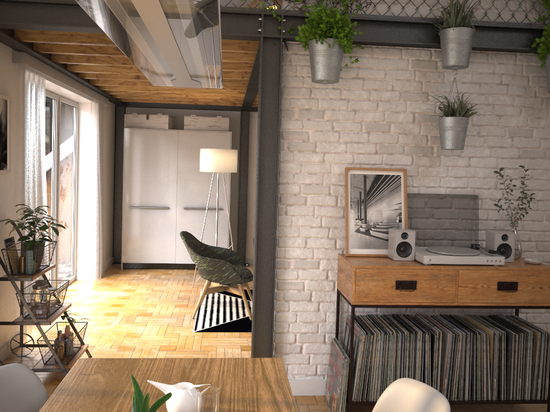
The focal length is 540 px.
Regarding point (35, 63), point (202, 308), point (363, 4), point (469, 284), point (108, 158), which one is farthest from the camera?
point (108, 158)

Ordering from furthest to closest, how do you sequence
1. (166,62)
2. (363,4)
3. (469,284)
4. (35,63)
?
(35,63)
(363,4)
(469,284)
(166,62)

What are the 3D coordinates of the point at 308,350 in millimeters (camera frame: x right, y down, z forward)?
(227, 966, 3637)

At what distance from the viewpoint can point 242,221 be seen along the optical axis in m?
8.19

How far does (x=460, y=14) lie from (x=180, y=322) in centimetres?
363

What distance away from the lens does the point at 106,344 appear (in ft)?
14.9

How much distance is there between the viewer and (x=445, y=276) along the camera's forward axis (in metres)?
3.21

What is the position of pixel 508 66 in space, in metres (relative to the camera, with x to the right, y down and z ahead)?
(1.59, -0.95, 3.61)

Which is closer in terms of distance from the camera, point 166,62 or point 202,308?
point 166,62

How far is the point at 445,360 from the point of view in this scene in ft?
10.8

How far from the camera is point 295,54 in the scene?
348 centimetres

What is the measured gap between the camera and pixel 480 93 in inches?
142

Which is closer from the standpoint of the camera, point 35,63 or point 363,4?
point 363,4

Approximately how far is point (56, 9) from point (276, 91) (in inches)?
57.5

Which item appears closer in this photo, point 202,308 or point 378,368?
point 378,368

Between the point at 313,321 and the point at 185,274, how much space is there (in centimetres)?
408

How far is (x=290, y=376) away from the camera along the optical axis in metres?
3.64

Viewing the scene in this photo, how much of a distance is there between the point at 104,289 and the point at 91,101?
2.26 metres

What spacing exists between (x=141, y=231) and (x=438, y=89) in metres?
5.12

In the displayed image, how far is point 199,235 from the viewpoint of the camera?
25.1 ft

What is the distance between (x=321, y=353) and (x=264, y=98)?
1.74 metres

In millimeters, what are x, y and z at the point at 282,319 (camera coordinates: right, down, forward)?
(52, 759, 3607)

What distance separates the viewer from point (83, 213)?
22.4 ft
